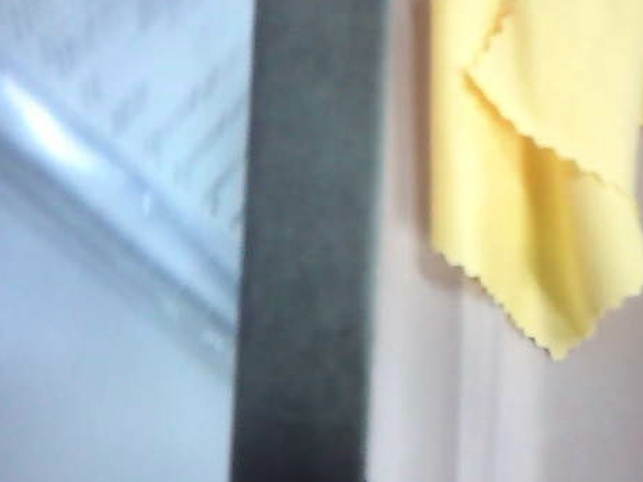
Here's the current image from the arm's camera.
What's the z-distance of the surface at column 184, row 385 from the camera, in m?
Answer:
0.188
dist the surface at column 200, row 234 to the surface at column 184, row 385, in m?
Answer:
0.043
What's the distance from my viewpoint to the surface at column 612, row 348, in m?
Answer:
0.151
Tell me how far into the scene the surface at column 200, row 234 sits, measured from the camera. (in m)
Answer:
0.190
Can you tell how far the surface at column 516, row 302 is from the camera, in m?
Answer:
0.141
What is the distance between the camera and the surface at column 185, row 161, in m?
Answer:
0.188
